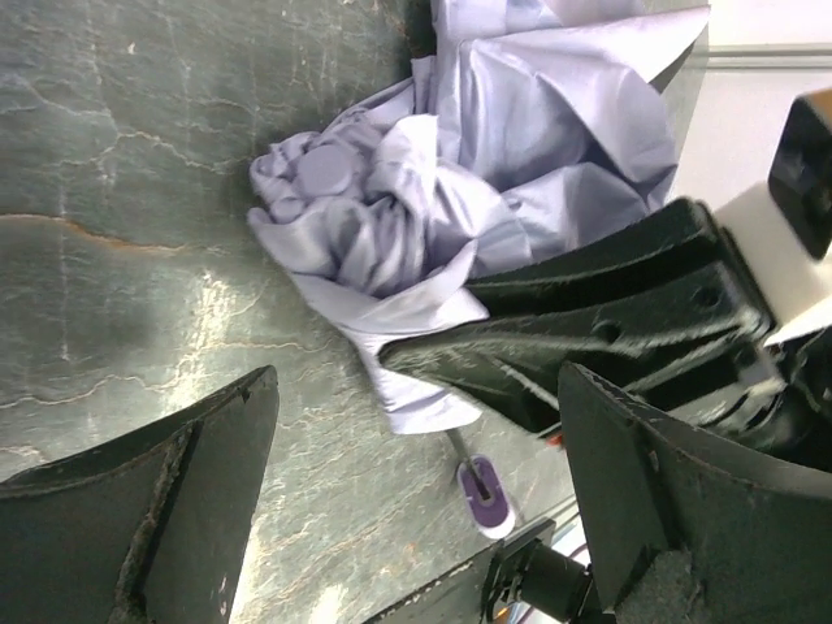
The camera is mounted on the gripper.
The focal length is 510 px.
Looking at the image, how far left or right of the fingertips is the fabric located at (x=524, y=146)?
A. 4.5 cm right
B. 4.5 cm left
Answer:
A. 4.5 cm right
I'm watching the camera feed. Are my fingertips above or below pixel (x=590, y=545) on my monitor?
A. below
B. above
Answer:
B. above
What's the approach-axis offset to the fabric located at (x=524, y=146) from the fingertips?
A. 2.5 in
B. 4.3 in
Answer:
B. 4.3 in
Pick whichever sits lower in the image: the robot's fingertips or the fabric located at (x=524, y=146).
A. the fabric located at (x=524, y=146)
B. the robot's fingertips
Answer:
B. the robot's fingertips
